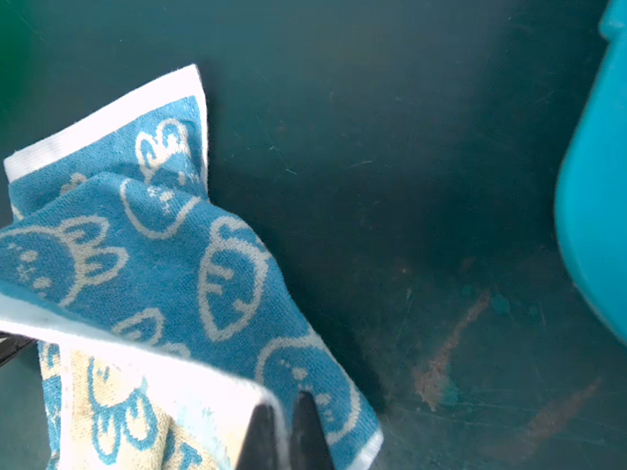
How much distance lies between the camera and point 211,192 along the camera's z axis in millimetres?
210

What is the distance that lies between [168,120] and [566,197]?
0.190 meters

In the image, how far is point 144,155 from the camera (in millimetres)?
207

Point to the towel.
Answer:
(168, 271)

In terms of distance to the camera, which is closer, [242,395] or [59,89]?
[242,395]

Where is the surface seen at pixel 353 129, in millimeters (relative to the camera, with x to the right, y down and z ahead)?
(20, -53, 202)

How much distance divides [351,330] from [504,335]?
0.069 meters

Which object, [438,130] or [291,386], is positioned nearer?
[291,386]

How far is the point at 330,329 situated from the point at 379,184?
7.4 cm

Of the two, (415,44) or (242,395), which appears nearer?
(242,395)

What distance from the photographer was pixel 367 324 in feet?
0.642

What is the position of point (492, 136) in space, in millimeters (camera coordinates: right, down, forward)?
(85, -45, 193)

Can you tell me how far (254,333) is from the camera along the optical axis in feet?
0.516

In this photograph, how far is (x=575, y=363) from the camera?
0.603 feet

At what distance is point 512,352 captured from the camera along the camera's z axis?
7.36 inches

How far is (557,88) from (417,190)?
77mm

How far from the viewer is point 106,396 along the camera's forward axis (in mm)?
186

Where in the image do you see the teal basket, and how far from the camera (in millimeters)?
(596,247), 92 millimeters

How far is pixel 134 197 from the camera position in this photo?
181 millimetres
